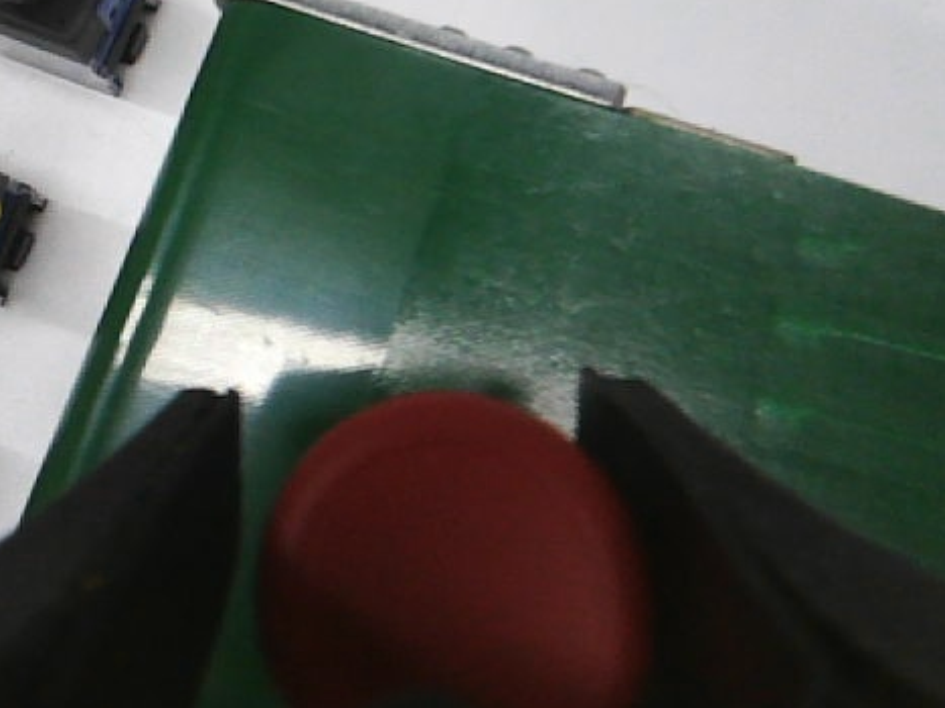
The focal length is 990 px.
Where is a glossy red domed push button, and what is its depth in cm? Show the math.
Position in the image: (452, 551)
Edges: (262, 565), (644, 573)
Span in pixels = √((644 − 262)² + (573 − 565)²) = 382 px
Actual span ≈ 3.8 cm
Depth = focal length × actual span / span in pixels = 990 × 3.8 / 382 = 9.8 cm
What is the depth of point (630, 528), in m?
0.103
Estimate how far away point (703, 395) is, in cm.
17.3
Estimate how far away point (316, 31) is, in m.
0.186
